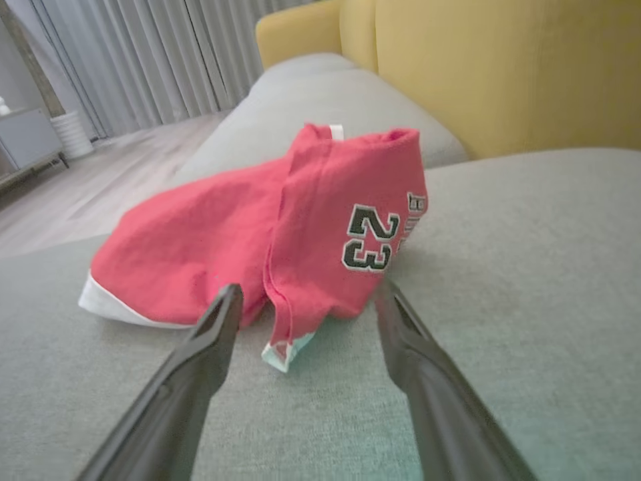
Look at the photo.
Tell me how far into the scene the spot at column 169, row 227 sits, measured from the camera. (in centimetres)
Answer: around 20.6 centimetres
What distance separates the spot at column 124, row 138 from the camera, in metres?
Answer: around 3.142 metres
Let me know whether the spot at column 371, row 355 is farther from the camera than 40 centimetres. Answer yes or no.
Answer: no
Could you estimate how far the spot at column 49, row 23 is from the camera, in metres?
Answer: around 2.896 metres
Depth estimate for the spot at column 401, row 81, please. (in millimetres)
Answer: around 1050 millimetres
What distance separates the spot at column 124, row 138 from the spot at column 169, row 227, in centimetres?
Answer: around 357.4 centimetres
